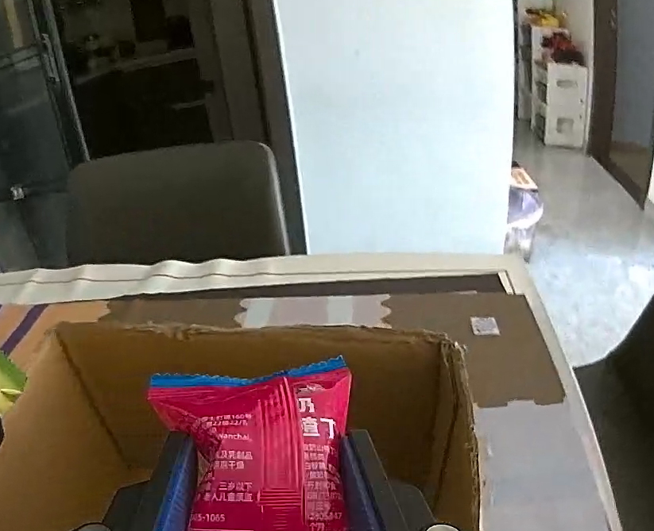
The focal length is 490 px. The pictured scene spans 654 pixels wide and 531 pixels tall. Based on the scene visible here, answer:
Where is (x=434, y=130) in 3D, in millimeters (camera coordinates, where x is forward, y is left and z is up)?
(1254, -290, 360)

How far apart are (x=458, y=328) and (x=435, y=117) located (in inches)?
35.62

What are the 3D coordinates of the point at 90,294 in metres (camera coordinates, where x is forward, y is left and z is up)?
(0.576, 0.301, -0.033)

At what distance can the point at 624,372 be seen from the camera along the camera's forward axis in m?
0.646

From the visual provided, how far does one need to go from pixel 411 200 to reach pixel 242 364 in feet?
3.834

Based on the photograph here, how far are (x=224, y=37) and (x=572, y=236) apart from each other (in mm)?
1720

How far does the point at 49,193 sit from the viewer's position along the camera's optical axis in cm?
159.9

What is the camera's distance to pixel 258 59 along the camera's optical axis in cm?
120.4

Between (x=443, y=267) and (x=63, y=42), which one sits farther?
(x=63, y=42)

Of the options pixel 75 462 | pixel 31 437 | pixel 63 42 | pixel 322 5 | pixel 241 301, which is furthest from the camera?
pixel 63 42

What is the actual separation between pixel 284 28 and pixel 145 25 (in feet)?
8.602

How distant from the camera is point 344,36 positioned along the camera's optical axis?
1.138 m

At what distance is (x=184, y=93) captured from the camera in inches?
123.50

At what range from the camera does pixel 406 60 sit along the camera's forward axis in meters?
1.160

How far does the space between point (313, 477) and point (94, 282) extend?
1.924 ft

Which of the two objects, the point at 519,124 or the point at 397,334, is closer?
the point at 397,334

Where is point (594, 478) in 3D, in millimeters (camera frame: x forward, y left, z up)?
(304, -206, -151)

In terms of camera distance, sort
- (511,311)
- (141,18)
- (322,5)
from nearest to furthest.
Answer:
(511,311)
(322,5)
(141,18)

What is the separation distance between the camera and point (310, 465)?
4.02 inches

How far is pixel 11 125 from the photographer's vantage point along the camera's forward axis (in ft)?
4.766

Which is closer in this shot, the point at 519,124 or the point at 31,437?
the point at 31,437

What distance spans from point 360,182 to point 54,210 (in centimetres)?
114.9

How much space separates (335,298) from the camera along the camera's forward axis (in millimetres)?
527
